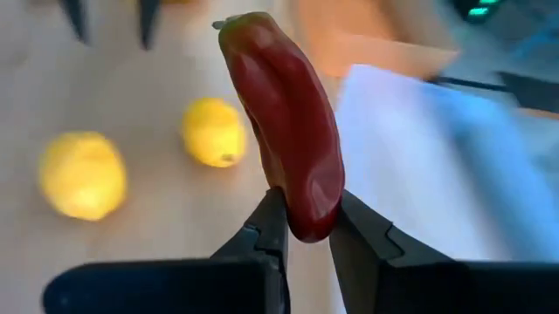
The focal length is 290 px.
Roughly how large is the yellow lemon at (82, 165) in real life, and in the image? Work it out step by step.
Actual size ≈ 5.8 cm
Edges: (82, 133), (82, 218)
Size in the image = 218 − 133 = 85 px
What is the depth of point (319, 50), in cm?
35.8
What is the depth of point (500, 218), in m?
0.296
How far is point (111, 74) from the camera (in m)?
0.279
